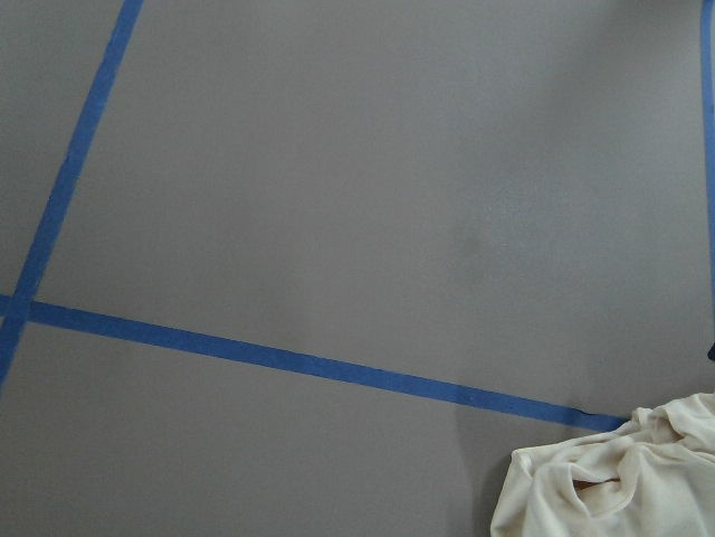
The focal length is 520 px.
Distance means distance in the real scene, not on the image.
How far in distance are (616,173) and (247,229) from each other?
0.245 metres

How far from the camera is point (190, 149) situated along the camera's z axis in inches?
11.13

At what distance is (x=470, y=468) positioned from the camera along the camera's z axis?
0.273m

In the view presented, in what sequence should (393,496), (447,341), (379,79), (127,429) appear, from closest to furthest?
(127,429)
(393,496)
(447,341)
(379,79)

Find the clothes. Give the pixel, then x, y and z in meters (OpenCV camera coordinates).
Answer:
(602,482), at (0.128, 0.110, 0.271)

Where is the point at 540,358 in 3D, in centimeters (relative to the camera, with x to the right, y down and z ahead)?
(10.5, 5.0, 29.9)

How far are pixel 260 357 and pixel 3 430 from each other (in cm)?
11.6

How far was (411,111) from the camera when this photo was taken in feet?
1.056

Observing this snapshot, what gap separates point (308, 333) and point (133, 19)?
0.205 metres

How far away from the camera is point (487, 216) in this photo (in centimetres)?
31.5

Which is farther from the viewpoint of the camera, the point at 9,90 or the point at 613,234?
the point at 613,234

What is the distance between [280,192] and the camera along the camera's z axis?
0.288 meters

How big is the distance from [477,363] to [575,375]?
62 mm

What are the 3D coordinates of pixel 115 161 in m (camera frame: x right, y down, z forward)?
(-0.127, -0.057, 0.271)

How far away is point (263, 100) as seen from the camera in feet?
0.986

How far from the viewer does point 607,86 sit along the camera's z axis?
365mm

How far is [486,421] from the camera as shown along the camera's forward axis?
0.282m
